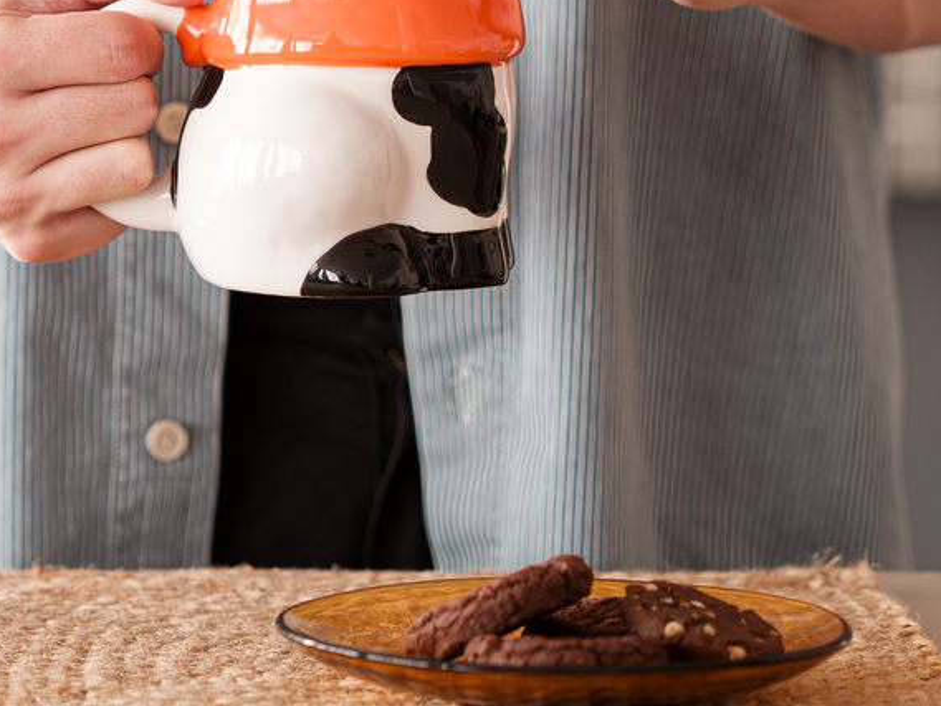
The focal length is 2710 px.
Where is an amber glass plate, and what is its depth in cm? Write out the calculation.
Location: (650, 685)
Edges: (278, 625), (834, 650)
Apparent size = sqrt((834 - 278)^2 + (650 - 625)^2) = 557 px
Real size ≈ 17.7 cm
Distance from the camera = focal length * real size / apparent size = 2710 * 17.7 / 557 = 86.1 cm
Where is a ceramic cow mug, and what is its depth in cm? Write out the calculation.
Location: (344, 129)
Edges: (119, 222), (520, 50)
Apparent size = sqrt((520 - 119)^2 + (222 - 50)^2) = 436 px
Real size ≈ 14.9 cm
Distance from the camera = focal length * real size / apparent size = 2710 * 14.9 / 436 = 92.6 cm
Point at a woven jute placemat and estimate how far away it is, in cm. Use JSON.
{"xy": [252, 705], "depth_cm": 88.8}
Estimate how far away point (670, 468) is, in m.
1.228
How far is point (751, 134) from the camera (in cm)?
125.2
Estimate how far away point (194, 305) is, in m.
1.212
